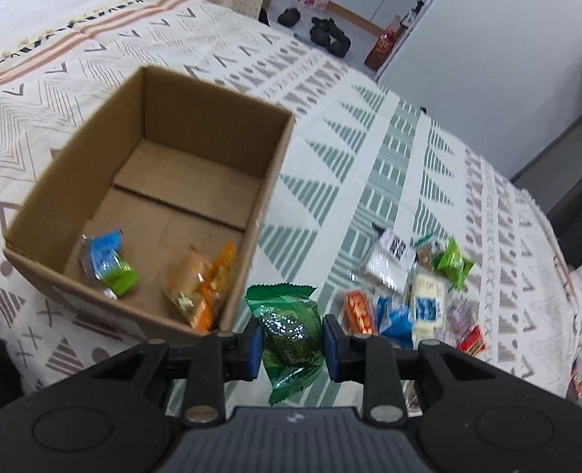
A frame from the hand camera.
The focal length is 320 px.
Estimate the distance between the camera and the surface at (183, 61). 409 millimeters.
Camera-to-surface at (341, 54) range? 1594 millimeters.
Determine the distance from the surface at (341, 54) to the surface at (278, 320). 1845 millimeters.
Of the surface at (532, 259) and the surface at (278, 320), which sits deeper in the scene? The surface at (532, 259).
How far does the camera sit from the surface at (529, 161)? 1294 millimeters.
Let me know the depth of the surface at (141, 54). 396 millimeters.
